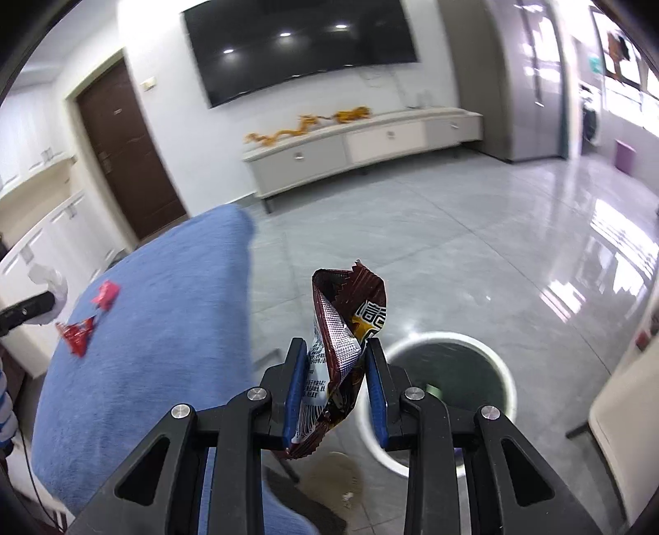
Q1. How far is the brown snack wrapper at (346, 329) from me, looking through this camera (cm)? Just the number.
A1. 10.8

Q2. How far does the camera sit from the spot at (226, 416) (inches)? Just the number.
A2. 2.6

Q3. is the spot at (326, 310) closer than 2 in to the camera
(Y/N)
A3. N

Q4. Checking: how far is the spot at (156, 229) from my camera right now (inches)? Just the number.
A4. 88.5

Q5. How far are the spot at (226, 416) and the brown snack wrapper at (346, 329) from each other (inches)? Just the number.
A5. 2.4

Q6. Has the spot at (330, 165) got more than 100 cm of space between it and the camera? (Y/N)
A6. Y

